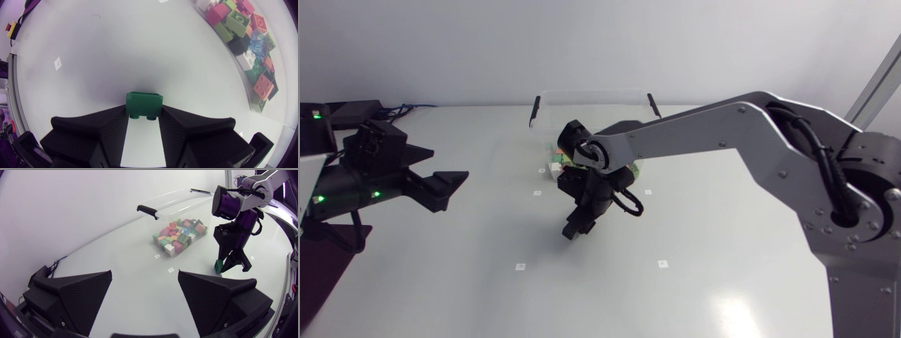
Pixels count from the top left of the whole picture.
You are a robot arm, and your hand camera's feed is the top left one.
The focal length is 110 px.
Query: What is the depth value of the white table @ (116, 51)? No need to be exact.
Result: Seen from the camera, the white table @ (116, 51) lies at a depth of 13 cm.
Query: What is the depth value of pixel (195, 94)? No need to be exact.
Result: Seen from the camera, pixel (195, 94) lies at a depth of 12 cm.
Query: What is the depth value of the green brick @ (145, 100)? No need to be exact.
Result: Seen from the camera, the green brick @ (145, 100) lies at a depth of 9 cm.
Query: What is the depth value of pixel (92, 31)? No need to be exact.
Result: Seen from the camera, pixel (92, 31) lies at a depth of 13 cm.
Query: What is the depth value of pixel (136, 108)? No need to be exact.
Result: Seen from the camera, pixel (136, 108) lies at a depth of 9 cm.
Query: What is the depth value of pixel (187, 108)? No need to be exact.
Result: Seen from the camera, pixel (187, 108) lies at a depth of 12 cm.
